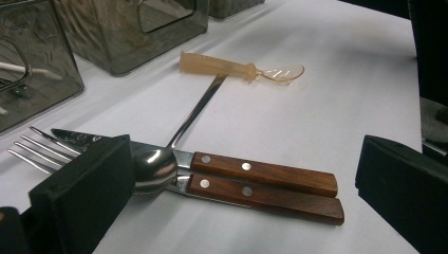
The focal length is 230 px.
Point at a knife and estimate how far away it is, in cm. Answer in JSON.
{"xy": [312, 182], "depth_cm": 14.9}
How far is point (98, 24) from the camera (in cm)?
18.6
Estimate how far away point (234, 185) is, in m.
0.144
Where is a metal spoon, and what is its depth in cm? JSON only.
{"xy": [155, 162], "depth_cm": 13.3}
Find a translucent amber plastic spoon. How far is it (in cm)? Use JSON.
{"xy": [198, 64], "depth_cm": 23.2}
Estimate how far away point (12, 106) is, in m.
0.156
